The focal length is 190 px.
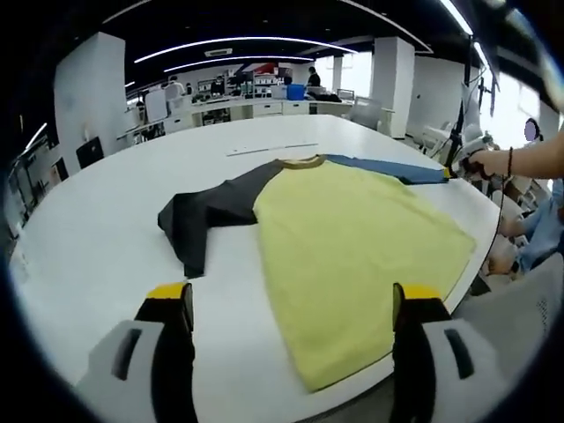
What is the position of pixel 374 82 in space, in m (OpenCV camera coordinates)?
(2.024, -3.004, 3.368)

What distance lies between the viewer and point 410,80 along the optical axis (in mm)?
2890

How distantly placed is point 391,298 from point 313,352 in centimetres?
10.6

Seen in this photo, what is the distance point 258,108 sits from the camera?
214.4cm

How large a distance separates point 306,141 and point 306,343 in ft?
1.896

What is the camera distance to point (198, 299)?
0.176 meters

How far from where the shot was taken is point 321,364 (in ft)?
0.395

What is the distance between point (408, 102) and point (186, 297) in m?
4.982

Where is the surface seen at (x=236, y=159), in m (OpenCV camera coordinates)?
(-0.144, -0.130, 0.476)

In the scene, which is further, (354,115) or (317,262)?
(354,115)

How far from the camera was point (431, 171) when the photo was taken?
444mm

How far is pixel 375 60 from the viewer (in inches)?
118.65

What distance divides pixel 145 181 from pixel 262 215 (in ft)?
1.284

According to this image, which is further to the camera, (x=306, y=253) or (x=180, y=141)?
(x=180, y=141)

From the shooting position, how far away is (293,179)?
380mm

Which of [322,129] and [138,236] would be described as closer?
[138,236]

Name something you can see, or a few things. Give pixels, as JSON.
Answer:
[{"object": "wide white round table", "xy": [97, 220]}]

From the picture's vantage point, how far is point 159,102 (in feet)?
5.109
